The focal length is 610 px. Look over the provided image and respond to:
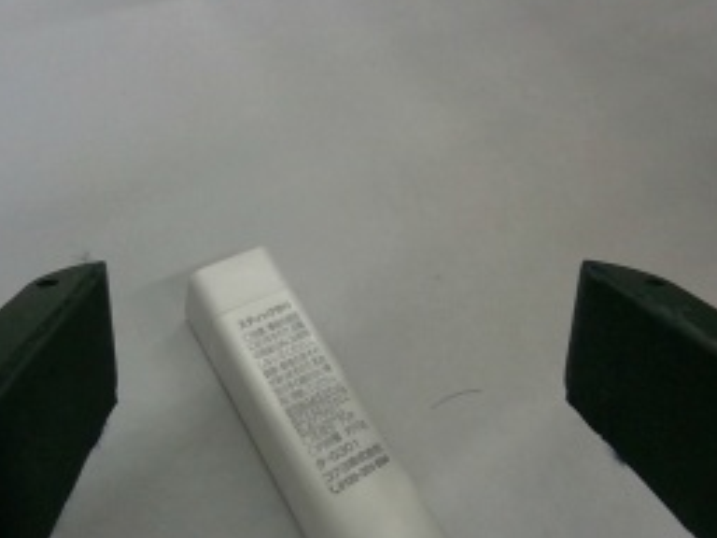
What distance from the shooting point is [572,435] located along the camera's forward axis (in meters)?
0.157

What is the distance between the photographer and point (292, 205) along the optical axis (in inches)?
6.58

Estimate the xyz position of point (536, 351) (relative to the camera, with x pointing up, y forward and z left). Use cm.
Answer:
(-2.2, 16.7, -4.6)

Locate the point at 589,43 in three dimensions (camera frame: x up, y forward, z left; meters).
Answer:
(0.092, 0.256, -0.093)

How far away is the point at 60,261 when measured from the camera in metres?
0.137

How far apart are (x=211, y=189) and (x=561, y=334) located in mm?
103

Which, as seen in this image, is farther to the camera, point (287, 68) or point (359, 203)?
point (287, 68)

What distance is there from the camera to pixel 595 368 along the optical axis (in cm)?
9.7

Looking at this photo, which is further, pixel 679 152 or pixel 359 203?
pixel 679 152

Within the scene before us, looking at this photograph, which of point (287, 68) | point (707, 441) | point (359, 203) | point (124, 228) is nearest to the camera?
point (707, 441)

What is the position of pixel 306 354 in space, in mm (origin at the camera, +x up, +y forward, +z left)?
(-17, 122, 11)

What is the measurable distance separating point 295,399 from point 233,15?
0.144 metres

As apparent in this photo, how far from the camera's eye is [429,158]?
0.634 ft

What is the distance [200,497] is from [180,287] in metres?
0.049

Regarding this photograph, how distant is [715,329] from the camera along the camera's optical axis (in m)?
0.080

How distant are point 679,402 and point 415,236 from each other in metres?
0.100

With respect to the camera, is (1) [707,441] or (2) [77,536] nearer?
(1) [707,441]

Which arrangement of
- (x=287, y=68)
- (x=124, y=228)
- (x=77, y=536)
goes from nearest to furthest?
(x=77, y=536), (x=124, y=228), (x=287, y=68)

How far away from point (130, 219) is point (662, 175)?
181mm

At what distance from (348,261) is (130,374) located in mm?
63

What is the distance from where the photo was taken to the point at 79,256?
0.459 feet

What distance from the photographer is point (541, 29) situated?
252mm

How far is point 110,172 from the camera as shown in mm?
154
